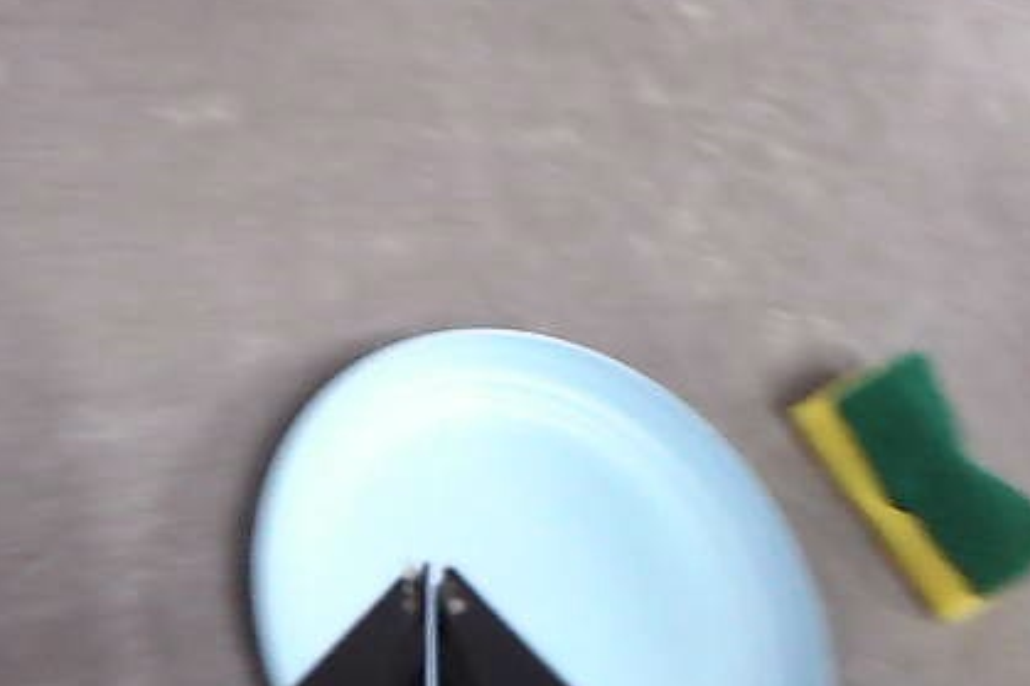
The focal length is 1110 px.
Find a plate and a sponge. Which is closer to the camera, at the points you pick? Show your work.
Plate: pixel (586, 554), depth ≈ 39.3 cm
Sponge: pixel (930, 480), depth ≈ 45.8 cm
Compare the depths: 39.3 < 45.8
Closer to the camera: plate
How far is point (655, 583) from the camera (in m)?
0.397
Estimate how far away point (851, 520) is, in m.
0.466
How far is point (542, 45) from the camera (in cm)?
55.8
